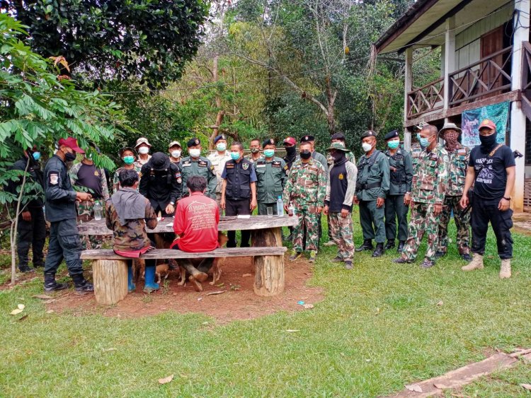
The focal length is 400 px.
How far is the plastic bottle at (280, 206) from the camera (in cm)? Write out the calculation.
Edges: (279, 196), (280, 216)
Actual span ≈ 32.4 cm
Apparent span = √((280 − 279)² + (216 − 196)²) = 20 px
Depth = focal length × actual span / apparent span = 400 × 32.4 / 20 = 648.0 cm
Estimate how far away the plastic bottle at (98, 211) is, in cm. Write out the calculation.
Edges: (97, 200), (98, 220)
Actual span ≈ 31.0 cm
Apparent span = √((98 − 97)² + (220 − 200)²) = 20 px
Depth = focal length × actual span / apparent span = 400 × 31.0 / 20 = 620.0 cm
